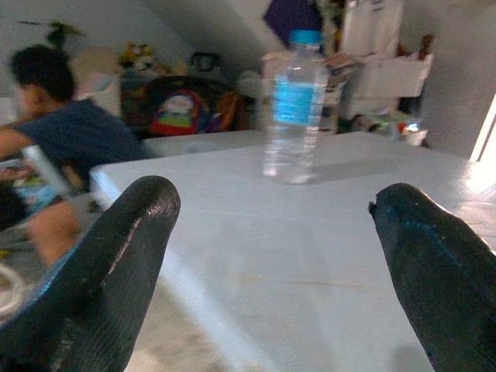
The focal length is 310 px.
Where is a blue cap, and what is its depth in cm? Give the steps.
Location: (298, 36)
Opposite edges: (290, 36), (321, 36)
Size in pixels = 321 - 290 = 31 px
Actual size ~ 4.0 cm
Depth = focal length * actual size / size in pixels = 310 * 4.0 / 31 = 40.0 cm
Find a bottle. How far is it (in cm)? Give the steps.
Location: (300, 81)
Opposite edges: (284, 182), (309, 30)
Size in pixels = sqrt((309 - 284)**2 + (182 - 30)**2) = 154 px
Actual size ~ 21.0 cm
Depth = focal length * actual size / size in pixels = 310 * 21.0 / 154 = 42.3 cm
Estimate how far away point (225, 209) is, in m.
0.371
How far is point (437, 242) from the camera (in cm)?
7.2
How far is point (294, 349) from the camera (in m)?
0.197
